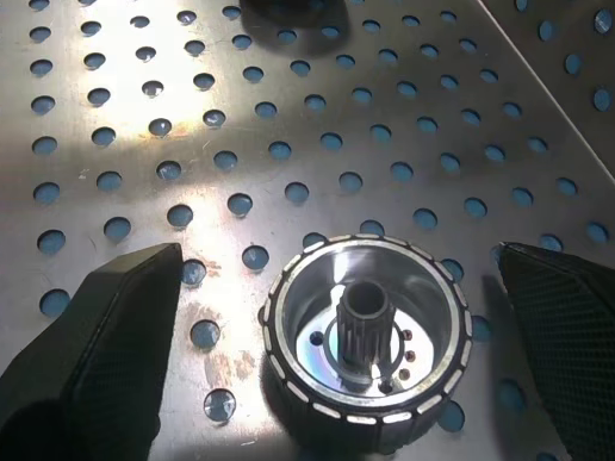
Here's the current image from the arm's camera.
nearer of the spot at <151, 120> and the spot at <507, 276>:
the spot at <507, 276>
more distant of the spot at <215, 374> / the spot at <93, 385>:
the spot at <215, 374>
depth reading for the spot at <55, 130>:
0.13 meters
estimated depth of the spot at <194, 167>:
0.13 meters
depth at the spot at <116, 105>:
0.14 meters
